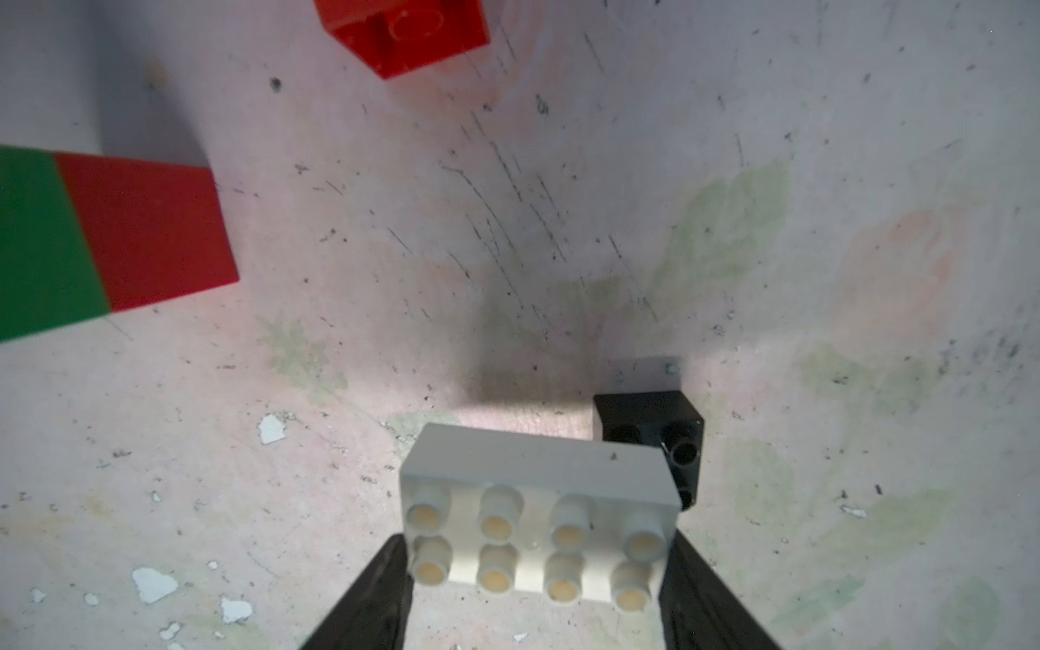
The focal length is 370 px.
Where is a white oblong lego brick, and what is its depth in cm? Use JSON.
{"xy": [431, 563], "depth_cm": 8.1}
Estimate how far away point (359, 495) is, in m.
0.145
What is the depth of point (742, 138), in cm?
10.7
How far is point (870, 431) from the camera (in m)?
0.135
